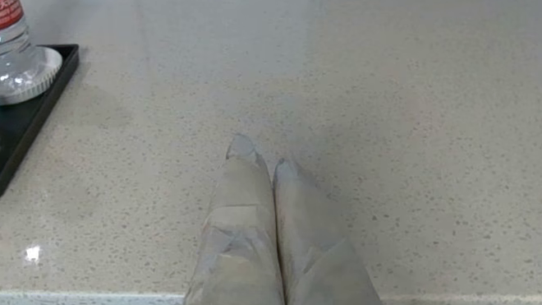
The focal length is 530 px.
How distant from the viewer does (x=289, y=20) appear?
0.647 m

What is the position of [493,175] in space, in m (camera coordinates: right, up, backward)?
(0.170, -0.019, -0.423)

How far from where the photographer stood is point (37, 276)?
13.09 inches

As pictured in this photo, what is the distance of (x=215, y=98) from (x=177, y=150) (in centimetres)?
8.7

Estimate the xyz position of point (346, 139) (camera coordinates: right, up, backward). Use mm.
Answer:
(64, 10, -464)

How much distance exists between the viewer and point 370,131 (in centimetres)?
47.3

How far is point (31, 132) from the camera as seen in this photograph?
45.8 centimetres

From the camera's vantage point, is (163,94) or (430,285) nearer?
(430,285)

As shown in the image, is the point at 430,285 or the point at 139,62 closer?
the point at 430,285

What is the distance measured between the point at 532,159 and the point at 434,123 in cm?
8.3

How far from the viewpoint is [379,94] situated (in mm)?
523

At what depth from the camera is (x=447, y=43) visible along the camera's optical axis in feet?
1.973

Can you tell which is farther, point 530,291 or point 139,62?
point 139,62

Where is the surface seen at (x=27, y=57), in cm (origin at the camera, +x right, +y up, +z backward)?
(-24.6, 9.6, -52.9)

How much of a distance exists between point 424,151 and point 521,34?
9.58 inches

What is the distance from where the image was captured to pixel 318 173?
427 mm

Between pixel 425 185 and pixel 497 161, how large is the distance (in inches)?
2.63

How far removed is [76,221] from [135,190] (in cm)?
5.1

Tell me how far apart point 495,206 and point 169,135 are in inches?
10.44

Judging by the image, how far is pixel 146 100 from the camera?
50.8 cm

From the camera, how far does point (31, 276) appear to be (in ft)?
1.090
